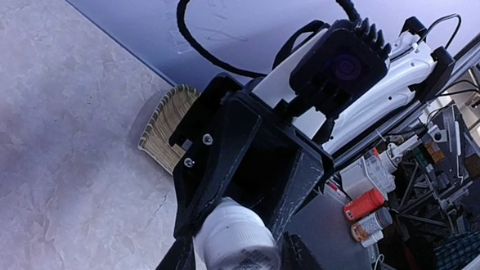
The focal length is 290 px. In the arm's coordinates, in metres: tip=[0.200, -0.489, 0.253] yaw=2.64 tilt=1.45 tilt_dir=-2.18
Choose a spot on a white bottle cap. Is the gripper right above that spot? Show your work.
White bottle cap: at (238, 250)
Spot straight below the gripper: (238, 247)
Gap right in the picture: about -0.006 m
Gap up in the picture: about -0.006 m
Picture right, in the arm's axes = (cos(yaw), sin(yaw)) = (cos(2.64), sin(2.64)) = (-0.877, 0.481)
Picture up, in the arm's axes = (-sin(yaw), cos(yaw)) = (-0.481, -0.877)
Move = gap right * picture right + gap up * picture up = -0.006 * (-0.877, 0.481) + (-0.006) * (-0.481, -0.877) = (0.008, 0.002) m
New position = tip + move = (0.200, -0.489) + (0.008, 0.002) = (0.208, -0.487) m
Length of the move = sqrt(0.008^2 + 0.002^2) = 0.008 m
Lined up (within 0.02 m)? 0.008 < 0.02, so yes
